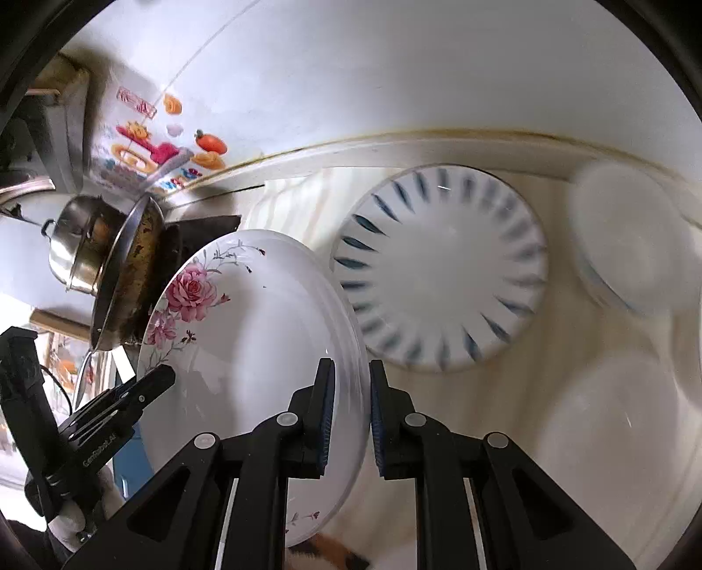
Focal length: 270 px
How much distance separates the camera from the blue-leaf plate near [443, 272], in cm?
Looks like 21.7 cm.
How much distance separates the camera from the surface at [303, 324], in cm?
Looks like 14.9 cm.
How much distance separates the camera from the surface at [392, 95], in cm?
Looks like 18.5 cm.
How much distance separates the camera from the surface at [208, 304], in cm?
Looks like 18.5 cm.
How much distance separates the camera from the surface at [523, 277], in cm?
Looks like 18.1 cm.
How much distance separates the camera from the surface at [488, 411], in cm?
Looks like 16.9 cm.
